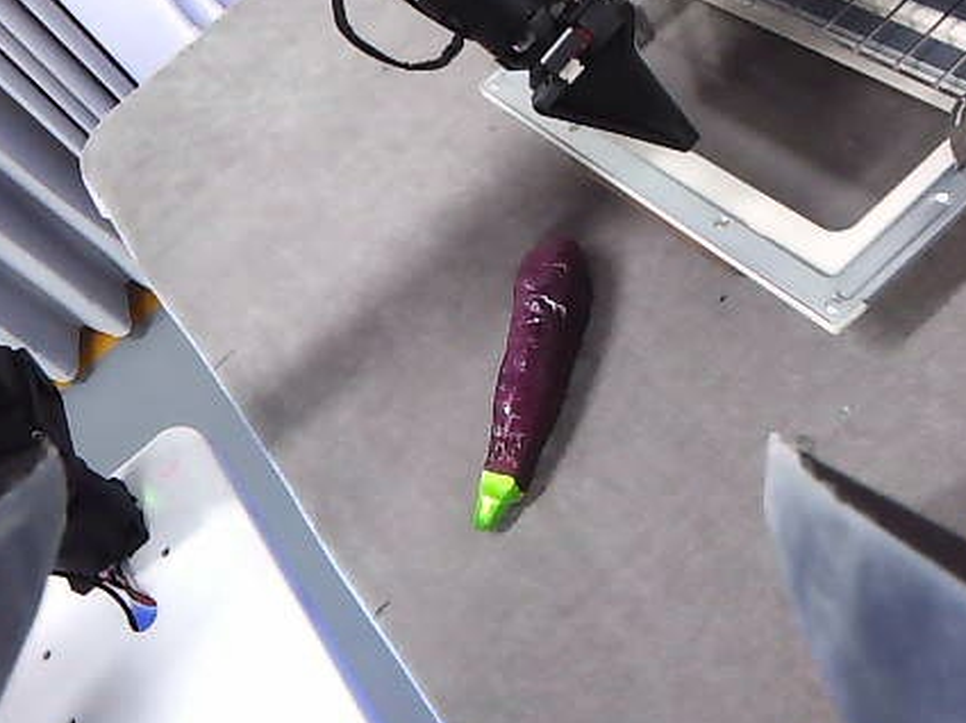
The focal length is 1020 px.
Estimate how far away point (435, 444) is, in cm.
58.6
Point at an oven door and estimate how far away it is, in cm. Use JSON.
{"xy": [753, 219], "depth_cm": 52.3}
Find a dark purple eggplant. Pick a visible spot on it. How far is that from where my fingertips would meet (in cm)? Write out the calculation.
Where the fingertips would meet: at (428, 471), depth ≈ 13.4 cm
Dark purple eggplant: at (537, 362), depth ≈ 54.8 cm
Ahead = object depth - fingertip depth = 54.8 - 13.4 = 41.4 cm
Right of the fingertips ≈ 5.8 cm
Down from the fingertips ≈ 2.2 cm
Straight-line distance = √(ahead² + right² + down²) = √(41.4² + 5.8² + 2.2²) = 41.9 cm
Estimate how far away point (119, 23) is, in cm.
155.1
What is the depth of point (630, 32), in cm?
48.1
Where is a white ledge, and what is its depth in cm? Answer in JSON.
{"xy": [255, 644], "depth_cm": 56.5}
